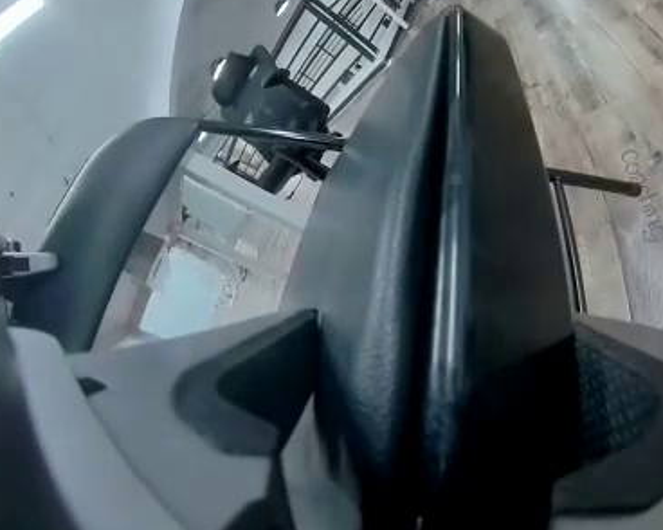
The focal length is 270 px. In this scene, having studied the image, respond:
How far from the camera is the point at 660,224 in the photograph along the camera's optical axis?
0.245m

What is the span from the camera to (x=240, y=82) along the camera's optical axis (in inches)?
59.45

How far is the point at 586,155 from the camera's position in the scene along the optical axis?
387 mm

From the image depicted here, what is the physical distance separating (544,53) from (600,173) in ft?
1.848

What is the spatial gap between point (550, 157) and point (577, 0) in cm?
74.6

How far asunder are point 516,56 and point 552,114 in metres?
0.415

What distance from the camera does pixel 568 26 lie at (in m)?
0.432

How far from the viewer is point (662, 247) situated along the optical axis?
243 millimetres

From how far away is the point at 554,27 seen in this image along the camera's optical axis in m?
0.487

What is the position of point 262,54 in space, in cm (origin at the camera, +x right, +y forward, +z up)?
(-49.8, 135.4, 118.4)

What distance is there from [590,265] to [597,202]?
13.6cm

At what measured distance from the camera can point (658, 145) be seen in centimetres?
23.7

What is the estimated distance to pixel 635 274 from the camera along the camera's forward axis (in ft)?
0.933

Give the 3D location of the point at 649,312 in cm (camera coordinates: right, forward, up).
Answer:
(47.5, 25.6, -12.3)

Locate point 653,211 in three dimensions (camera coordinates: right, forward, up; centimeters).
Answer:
(54.3, 25.7, 4.8)

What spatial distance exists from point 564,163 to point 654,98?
26.7cm

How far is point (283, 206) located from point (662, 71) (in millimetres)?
1037

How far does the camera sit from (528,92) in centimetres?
56.4
